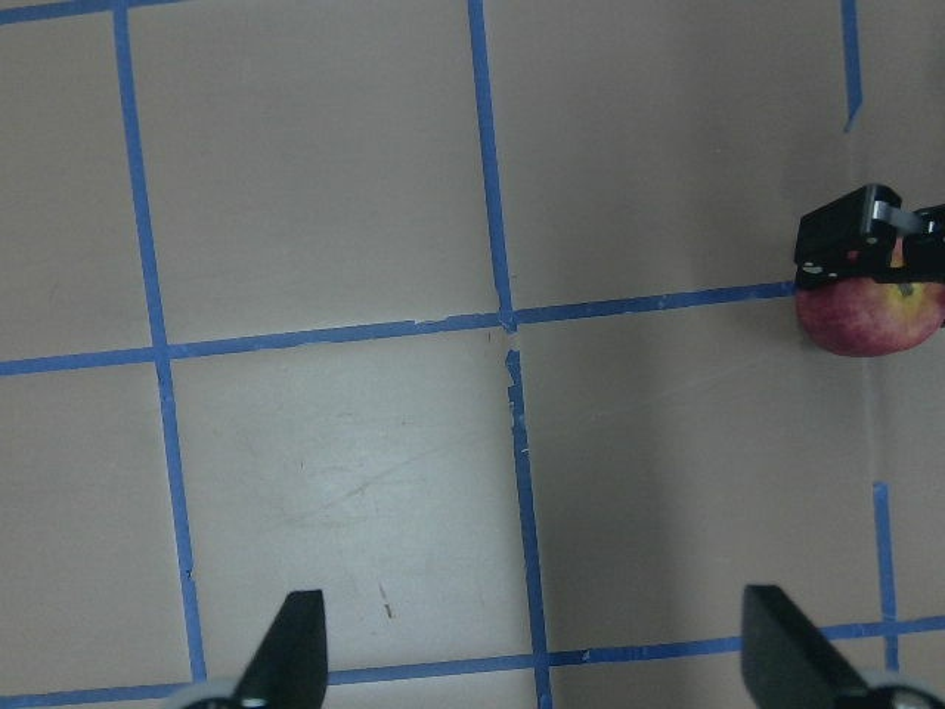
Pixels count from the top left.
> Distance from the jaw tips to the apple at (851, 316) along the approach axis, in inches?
Estimated 10 in.
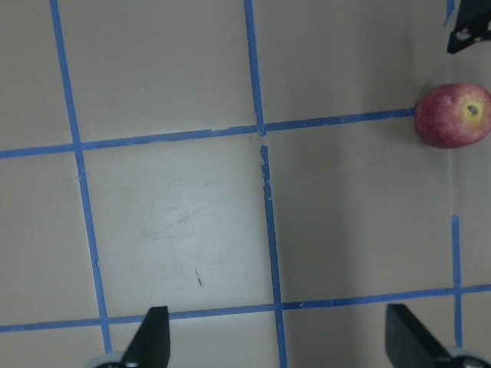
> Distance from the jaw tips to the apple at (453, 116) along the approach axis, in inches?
Estimated 10 in.
